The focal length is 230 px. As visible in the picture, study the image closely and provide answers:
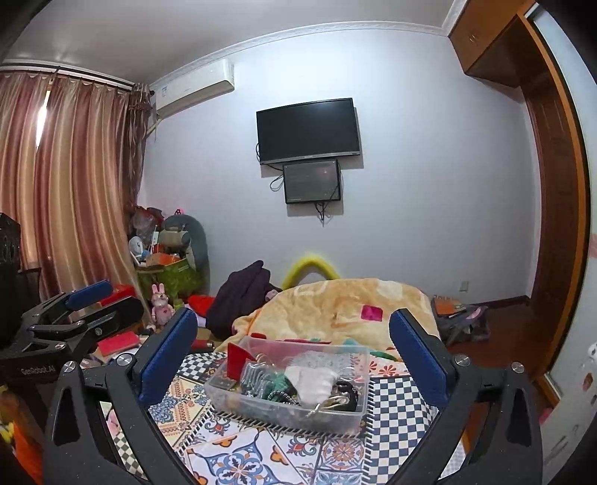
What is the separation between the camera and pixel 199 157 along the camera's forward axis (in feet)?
5.862

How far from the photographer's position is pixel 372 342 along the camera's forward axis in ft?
2.119

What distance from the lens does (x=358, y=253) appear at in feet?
5.396

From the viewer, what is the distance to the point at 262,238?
179.8 centimetres

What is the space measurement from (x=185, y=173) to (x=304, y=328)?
172.9cm

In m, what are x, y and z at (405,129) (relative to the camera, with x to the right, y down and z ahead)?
(0.823, -0.854, 1.360)

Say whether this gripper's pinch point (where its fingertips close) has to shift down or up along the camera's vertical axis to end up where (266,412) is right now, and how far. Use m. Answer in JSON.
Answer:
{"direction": "down", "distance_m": 0.217}

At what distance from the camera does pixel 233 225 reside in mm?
1834

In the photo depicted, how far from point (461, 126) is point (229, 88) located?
190.9cm

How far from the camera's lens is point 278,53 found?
1427mm

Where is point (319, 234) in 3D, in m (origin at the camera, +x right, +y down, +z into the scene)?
(0.201, -0.094, 1.685)

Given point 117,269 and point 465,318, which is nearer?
point 465,318

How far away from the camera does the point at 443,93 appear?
119.6cm

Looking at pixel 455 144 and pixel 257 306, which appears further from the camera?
pixel 455 144

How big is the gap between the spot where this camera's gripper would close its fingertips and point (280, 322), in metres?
0.785

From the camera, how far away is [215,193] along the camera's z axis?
181.8cm

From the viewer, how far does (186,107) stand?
1727 mm

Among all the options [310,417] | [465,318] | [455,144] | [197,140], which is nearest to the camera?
[310,417]

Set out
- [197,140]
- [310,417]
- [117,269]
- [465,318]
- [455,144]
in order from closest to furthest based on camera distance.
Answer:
[310,417], [465,318], [455,144], [117,269], [197,140]

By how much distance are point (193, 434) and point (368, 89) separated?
199.1cm

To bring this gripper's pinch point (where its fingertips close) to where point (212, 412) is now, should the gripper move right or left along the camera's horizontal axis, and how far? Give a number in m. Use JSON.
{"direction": "left", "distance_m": 0.146}

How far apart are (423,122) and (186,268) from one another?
84.87 inches

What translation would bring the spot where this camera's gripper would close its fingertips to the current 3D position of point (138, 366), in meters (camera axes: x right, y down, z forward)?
(-0.060, 0.009, -0.063)

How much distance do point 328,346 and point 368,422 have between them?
0.167 metres

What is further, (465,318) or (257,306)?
(465,318)

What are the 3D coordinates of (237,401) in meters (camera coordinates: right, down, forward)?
(-0.086, 0.243, 0.299)

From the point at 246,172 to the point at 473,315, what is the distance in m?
1.953
